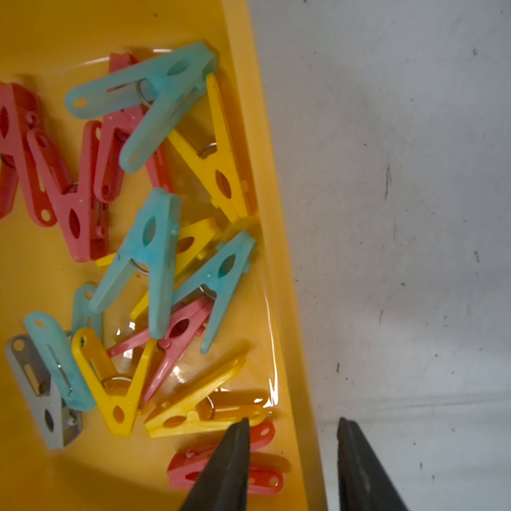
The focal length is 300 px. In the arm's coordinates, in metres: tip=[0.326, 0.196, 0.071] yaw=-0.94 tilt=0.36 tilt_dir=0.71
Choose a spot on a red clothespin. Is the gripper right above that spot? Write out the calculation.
Red clothespin: at (187, 465)
Going straight down, the gripper lands at: (298, 438)
Error right in the image ≈ -0.055 m
Error up in the image ≈ -0.044 m
Image right, in the arm's axes = (cos(yaw), sin(yaw)) = (cos(-0.94), sin(-0.94)) = (0.590, -0.808)
Image up, in the arm's axes = (-sin(yaw), cos(yaw)) = (0.808, 0.590)
Move = error right × image right + error up × image up = -0.055 × (0.590, -0.808) + (-0.044) × (0.808, 0.590) = (-0.068, 0.018) m
Goal = tip + move = (0.326, 0.196) + (-0.068, 0.018) = (0.258, 0.214) m
Distance to move = √((-0.068)² + 0.018²) = 0.070 m
Lined up (within 0.02 m)? 0.070 ≥ 0.02, so no
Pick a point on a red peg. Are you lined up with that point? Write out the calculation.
Red peg: at (14, 114)
Going straight down, the gripper lands at: (298, 438)
Error right in the image ≈ -0.123 m
Error up in the image ≈ 0.107 m
Image right, in the arm's axes = (cos(yaw), sin(yaw)) = (cos(-0.94), sin(-0.94)) = (0.590, -0.808)
Image up, in the arm's axes = (-sin(yaw), cos(yaw)) = (0.808, 0.590)
Move = error right × image right + error up × image up = -0.123 × (0.590, -0.808) + 0.107 × (0.808, 0.590) = (0.014, 0.163) m
Goal = tip + move = (0.326, 0.196) + (0.014, 0.163) = (0.340, 0.359) m
Distance to move = √(0.014² + 0.163²) = 0.164 m
Lined up (within 0.02 m)? 0.164 ≥ 0.02, so no
